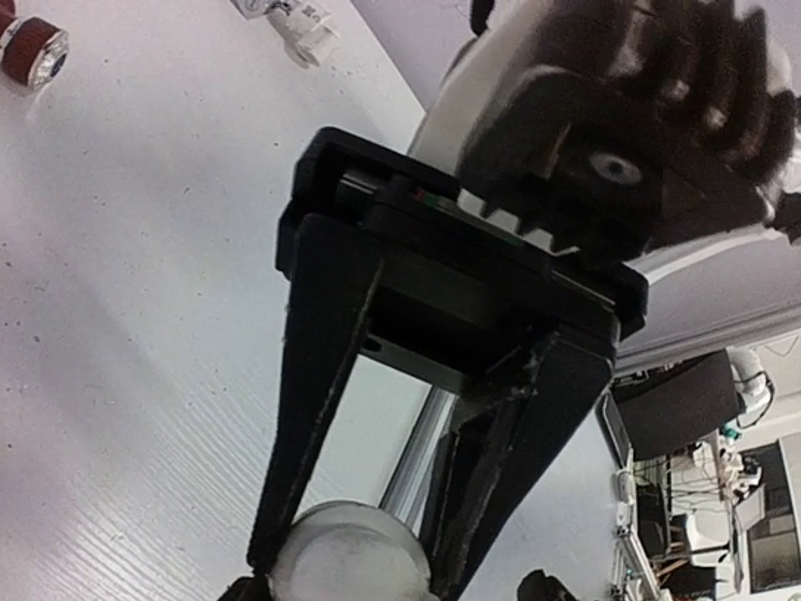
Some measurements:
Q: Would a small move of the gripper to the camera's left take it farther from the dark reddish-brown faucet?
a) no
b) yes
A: a)
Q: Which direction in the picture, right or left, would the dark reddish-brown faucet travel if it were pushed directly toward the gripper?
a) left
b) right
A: b)
